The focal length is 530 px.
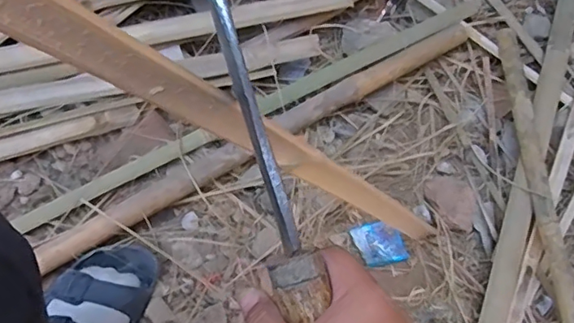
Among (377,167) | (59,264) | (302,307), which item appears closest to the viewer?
(302,307)

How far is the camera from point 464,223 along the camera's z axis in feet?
2.492

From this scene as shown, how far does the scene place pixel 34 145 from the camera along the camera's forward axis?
2.387 ft

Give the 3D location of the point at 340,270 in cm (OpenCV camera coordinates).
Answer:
(2.8, 5.8, 28.3)

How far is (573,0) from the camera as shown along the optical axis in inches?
32.64

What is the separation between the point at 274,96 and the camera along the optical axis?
774 millimetres

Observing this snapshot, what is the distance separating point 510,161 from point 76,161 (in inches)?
24.67

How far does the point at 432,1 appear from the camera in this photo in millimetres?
842

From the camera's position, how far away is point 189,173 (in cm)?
71.9

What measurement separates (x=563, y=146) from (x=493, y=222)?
147mm

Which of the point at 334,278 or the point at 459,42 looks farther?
the point at 459,42

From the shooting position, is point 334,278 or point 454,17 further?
point 454,17

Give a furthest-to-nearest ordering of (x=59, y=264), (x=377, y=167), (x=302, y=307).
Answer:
1. (x=377, y=167)
2. (x=59, y=264)
3. (x=302, y=307)

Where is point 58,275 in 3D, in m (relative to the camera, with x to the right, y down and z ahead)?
(-0.295, 0.147, 0.686)

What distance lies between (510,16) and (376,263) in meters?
0.445

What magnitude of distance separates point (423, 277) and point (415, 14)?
1.387ft

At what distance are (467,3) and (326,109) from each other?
11.89 inches

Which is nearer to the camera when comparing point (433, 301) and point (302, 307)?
point (302, 307)

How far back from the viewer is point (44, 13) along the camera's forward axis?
0.211 m

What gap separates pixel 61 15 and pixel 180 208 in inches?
21.24

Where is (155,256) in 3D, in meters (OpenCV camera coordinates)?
(-0.175, 0.127, 0.712)

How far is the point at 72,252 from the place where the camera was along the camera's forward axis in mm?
686

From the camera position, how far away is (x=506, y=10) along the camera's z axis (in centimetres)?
85.0
